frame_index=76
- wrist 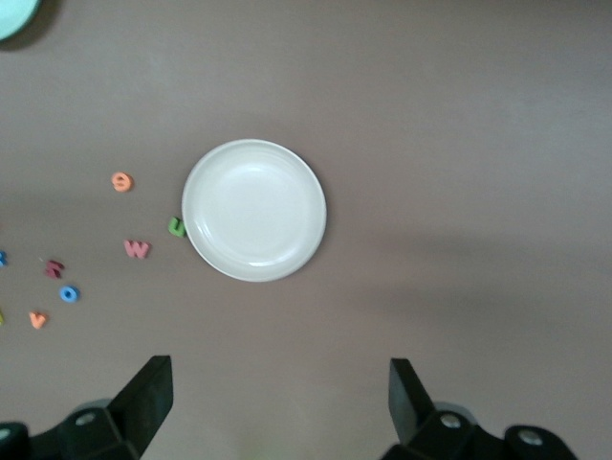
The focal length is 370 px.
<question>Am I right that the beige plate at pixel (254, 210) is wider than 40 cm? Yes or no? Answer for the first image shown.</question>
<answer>No.</answer>
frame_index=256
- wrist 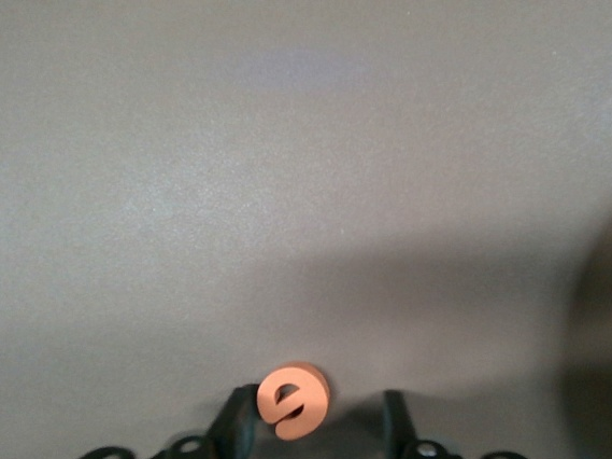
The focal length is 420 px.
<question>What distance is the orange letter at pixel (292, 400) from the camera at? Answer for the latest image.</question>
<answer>14.8 cm.</answer>
